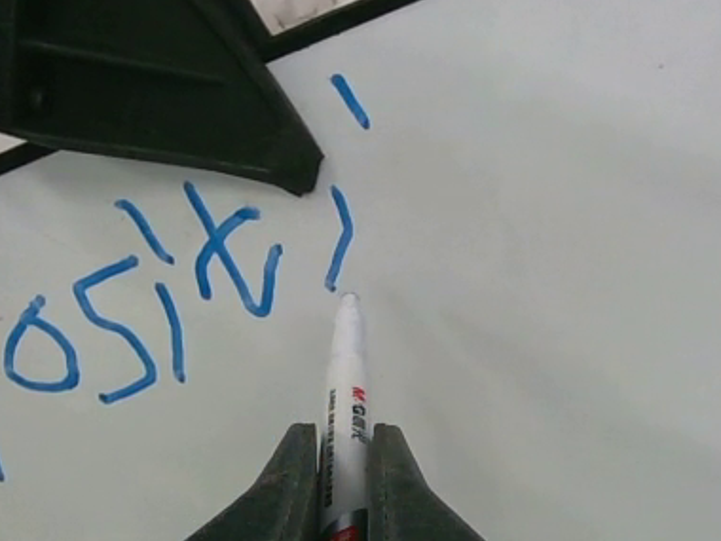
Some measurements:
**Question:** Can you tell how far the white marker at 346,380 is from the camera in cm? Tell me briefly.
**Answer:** Looks like 15.1 centimetres.

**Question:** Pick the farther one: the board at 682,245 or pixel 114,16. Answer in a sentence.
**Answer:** The farther one is the board at 682,245.

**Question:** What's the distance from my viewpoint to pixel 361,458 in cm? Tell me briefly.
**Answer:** 12.4 centimetres, roughly.

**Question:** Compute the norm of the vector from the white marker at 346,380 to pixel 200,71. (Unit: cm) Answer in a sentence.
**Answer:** The distance is about 9.6 centimetres.

